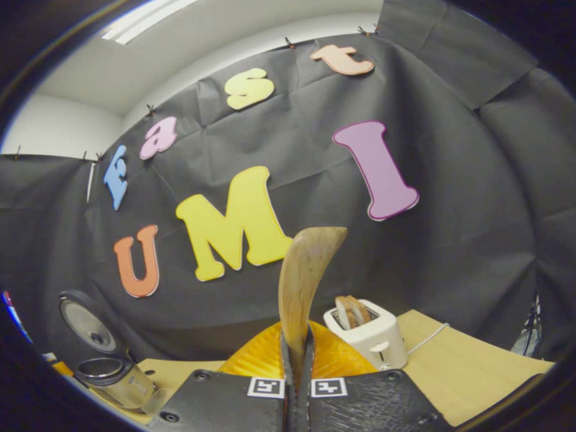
<question>I need the depth offset of the surface at <198, 349> relative to the surface at <381, 337>, please.</question>
<answer>About 33 centimeters.</answer>
<question>what is distance of the surface at <331, 368> to the camera</question>
<answer>About 7 centimeters.</answer>
<question>Checking: how far is the surface at <415, 370> from my camera right now?</question>
<answer>About 28 centimeters.</answer>
<question>What's the depth of the surface at <249, 125> in this frame?</question>
<answer>About 70 centimeters.</answer>
<question>What's the z-distance of the surface at <292, 156> from the camera?</question>
<answer>About 63 centimeters.</answer>
